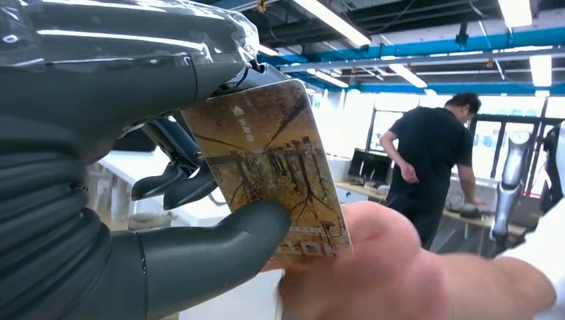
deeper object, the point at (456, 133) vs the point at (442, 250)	The point at (442, 250)
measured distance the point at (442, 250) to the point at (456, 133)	1.06 meters
